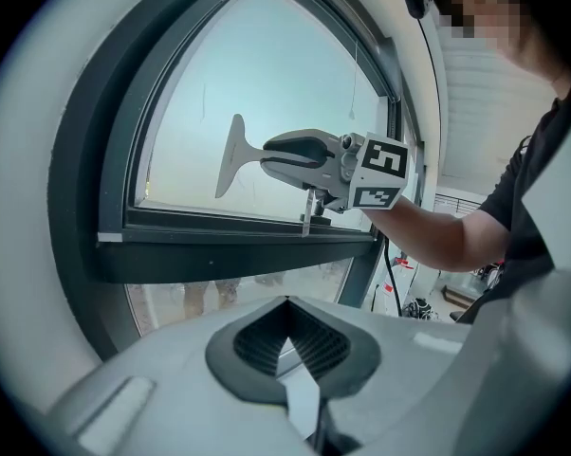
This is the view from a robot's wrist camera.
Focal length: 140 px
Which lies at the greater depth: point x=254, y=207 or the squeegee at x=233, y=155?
I think point x=254, y=207.
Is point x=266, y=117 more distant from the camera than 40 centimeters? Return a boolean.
False
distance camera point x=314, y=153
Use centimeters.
Roughly 20.0 centimeters.
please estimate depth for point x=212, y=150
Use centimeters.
Roughly 22.2 centimeters.
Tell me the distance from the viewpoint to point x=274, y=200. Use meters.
I'd say 0.325 meters.
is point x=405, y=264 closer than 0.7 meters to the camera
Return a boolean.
False
